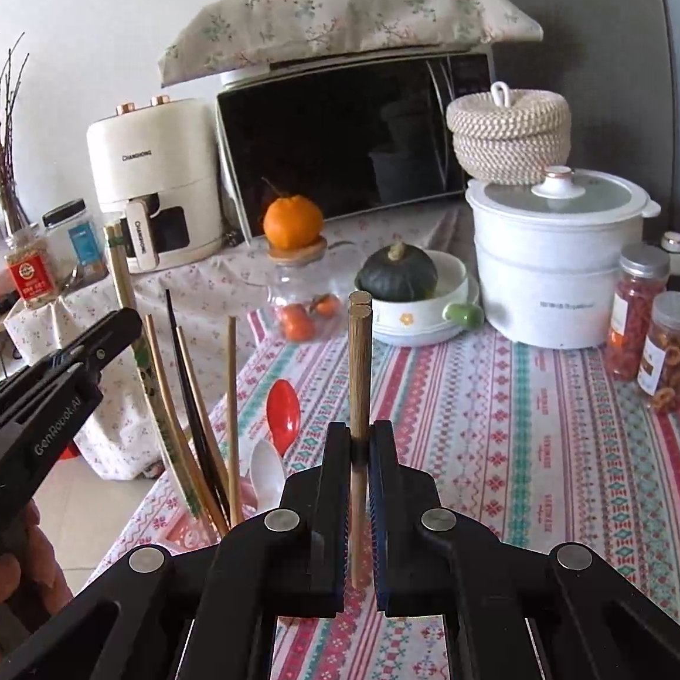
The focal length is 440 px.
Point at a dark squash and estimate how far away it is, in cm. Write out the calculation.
Position in the image: (398, 272)
Endpoints: (368, 259), (434, 292)
Size in the image = sqrt((434 - 368)^2 + (292 - 259)^2) = 74 px
Actual size ≈ 9.8 cm
Distance = focal length * actual size / size in the image = 440 * 9.8 / 74 = 58.3 cm
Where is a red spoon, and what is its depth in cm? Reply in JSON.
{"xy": [284, 412], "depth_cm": 28.0}
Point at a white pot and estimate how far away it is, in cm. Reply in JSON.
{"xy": [551, 240], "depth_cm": 42.4}
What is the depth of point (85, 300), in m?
0.696
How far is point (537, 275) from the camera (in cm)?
45.6
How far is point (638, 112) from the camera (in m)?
0.543
